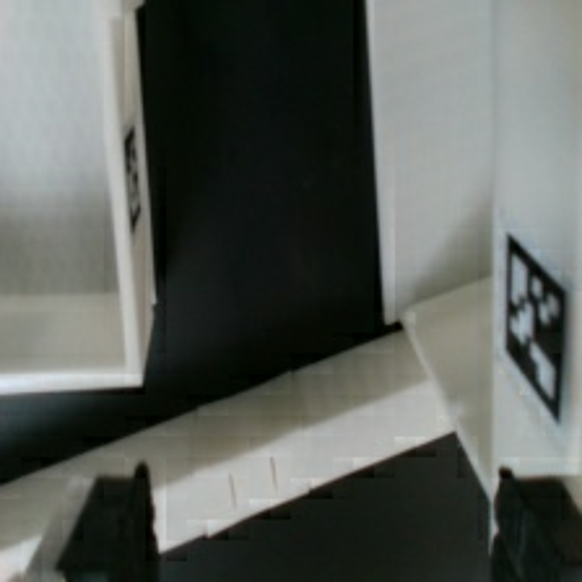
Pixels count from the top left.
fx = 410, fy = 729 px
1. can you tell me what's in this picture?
it's a wrist-camera view of pale, white-ish panels and an open box-like piece against a dark surface, with black and white square markers on some of them and dark gripper fingers at the bottom.
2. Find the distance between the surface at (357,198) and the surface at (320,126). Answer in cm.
2.8
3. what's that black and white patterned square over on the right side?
it looks like a printed fiducial marker, a bit like a qr code.
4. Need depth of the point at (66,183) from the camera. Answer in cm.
17.8
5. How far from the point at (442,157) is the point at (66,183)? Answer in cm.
17.5
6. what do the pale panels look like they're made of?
they look like white-painted or laminated board, though it's hard to be sure.
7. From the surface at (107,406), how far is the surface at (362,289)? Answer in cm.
13.4
